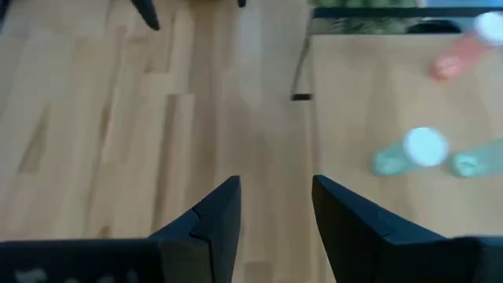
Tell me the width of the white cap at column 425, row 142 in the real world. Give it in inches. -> 1.1
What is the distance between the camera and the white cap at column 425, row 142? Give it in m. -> 0.168
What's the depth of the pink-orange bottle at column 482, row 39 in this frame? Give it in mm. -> 201
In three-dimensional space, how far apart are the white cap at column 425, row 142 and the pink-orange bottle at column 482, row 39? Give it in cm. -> 11.1
